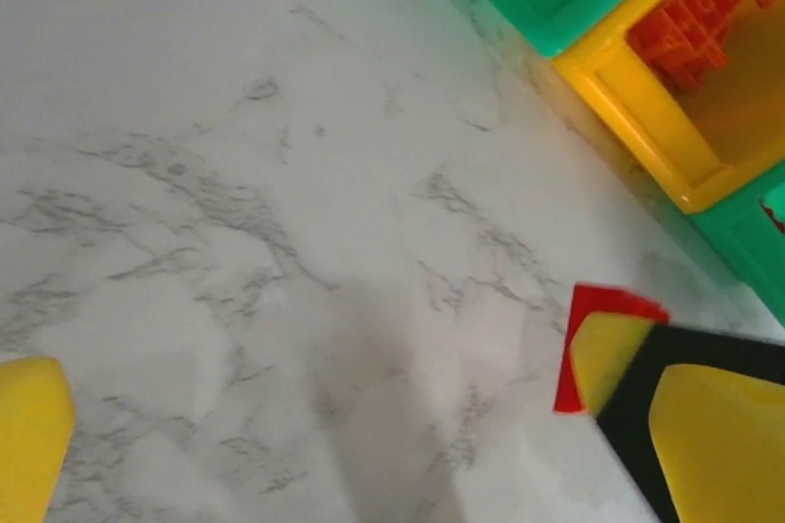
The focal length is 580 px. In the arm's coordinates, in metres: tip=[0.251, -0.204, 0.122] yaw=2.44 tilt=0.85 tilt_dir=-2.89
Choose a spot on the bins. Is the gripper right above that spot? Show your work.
Bins: pixel (713, 154)
Going straight down, the gripper lands at: (174, 342)
Offset right in the picture: about 0.243 m
Offset up in the picture: about 0.085 m
Picture right, in the arm's axes = (cos(yaw), sin(yaw)) = (cos(2.44), sin(2.44)) = (-0.764, 0.645)
Picture up, in the arm's axes = (-sin(yaw), cos(yaw)) = (-0.645, -0.764)
Move = offset right * picture right + offset up * picture up = 0.243 * (-0.764, 0.645) + 0.085 * (-0.645, -0.764) = (-0.240, 0.092) m
Target = tip + move = (0.251, -0.204) + (-0.240, 0.092) = (0.011, -0.112) m
Distance to move = sqrt((-0.240)^2 + 0.092^2) = 0.257 m
Lined up (within 0.02 m)? 0.257 >= 0.02, so no
